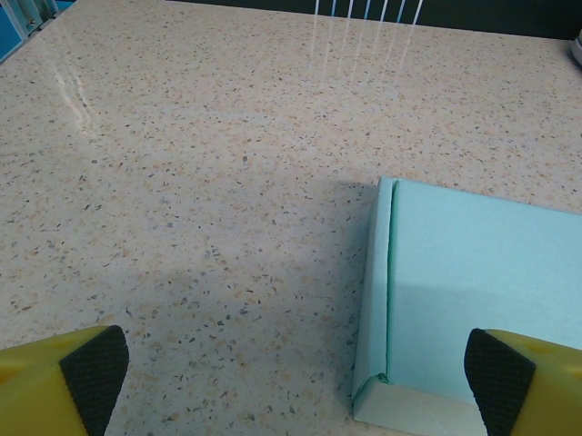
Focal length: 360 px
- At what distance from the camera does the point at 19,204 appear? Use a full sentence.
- The camera is separated from the point at 19,204 by 207 mm.
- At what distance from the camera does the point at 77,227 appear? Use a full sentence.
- The camera is separated from the point at 77,227 by 200 mm.
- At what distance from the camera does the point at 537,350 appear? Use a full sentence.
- The camera is separated from the point at 537,350 by 76 mm.
